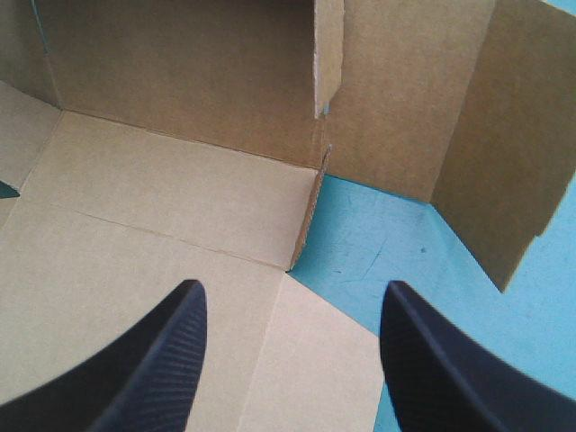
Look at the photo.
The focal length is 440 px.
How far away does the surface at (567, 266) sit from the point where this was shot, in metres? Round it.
0.37 metres

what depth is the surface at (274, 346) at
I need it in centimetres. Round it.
37 centimetres

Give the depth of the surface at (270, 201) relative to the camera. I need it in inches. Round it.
16 inches

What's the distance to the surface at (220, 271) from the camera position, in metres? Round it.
0.39 metres

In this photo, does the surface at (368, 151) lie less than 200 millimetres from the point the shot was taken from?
no

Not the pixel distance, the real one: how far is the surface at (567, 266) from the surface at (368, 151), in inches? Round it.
7 inches

